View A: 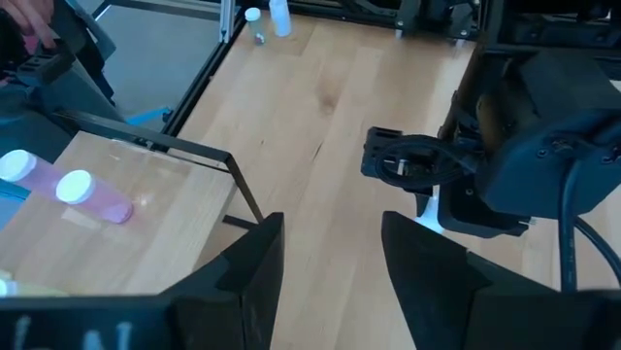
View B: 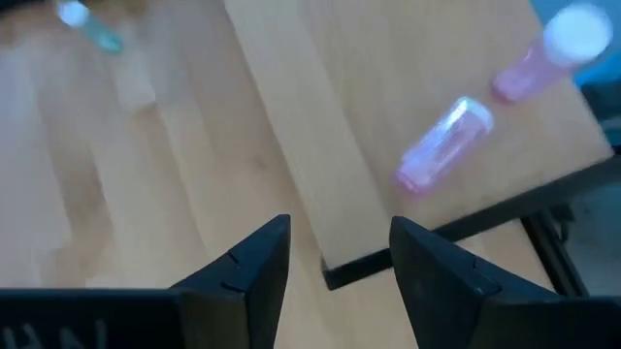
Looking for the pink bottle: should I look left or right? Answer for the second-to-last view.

Left.

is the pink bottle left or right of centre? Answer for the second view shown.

Right.

